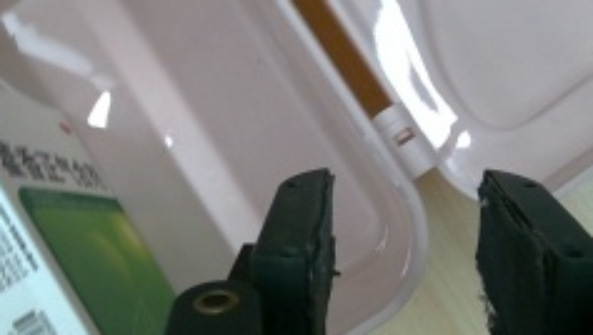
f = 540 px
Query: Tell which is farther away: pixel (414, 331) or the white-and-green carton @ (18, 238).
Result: Pixel (414, 331).
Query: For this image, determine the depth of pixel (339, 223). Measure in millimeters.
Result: Pixel (339, 223) sits about 265 mm away.
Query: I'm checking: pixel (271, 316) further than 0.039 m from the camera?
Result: yes
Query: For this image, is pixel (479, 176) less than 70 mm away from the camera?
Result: no
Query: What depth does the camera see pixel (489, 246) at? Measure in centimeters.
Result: It's roughly 9.6 cm from the lens.
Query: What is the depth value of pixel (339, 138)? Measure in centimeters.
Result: About 26.6 cm from the camera.
